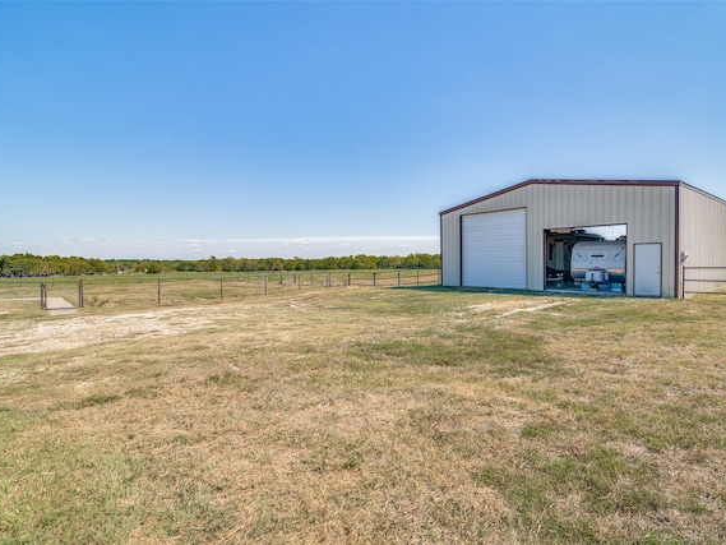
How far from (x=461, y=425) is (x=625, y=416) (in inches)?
68.9

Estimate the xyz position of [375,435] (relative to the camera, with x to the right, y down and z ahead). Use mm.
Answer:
(126, 1579, 3743)

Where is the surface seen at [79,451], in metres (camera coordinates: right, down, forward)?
(-2.57, 1.63, 3.58)

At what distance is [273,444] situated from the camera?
3634mm

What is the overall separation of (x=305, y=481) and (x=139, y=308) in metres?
15.6

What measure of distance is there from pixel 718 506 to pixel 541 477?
1.11 m

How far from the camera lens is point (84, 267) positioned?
61.8 m

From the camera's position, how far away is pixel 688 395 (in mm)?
4563

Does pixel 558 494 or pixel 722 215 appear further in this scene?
pixel 722 215

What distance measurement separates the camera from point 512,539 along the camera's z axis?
234 centimetres

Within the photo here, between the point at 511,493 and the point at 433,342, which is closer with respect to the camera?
the point at 511,493

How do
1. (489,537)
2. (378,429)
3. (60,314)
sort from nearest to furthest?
(489,537), (378,429), (60,314)

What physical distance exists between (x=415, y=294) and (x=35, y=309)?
16.1 meters

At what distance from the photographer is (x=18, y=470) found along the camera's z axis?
325 cm

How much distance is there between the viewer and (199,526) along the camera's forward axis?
2.55m

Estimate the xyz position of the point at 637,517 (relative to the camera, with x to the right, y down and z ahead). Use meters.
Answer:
(1.79, 1.60, 2.50)

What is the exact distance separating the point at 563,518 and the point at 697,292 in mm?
17842

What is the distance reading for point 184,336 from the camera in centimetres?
922

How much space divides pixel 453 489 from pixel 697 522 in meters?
1.52

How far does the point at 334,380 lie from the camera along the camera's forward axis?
544cm

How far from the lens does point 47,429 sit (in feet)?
13.3

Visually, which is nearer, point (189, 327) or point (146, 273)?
point (189, 327)

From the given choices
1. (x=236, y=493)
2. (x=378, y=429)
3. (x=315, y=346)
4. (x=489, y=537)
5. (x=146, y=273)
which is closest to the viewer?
(x=489, y=537)
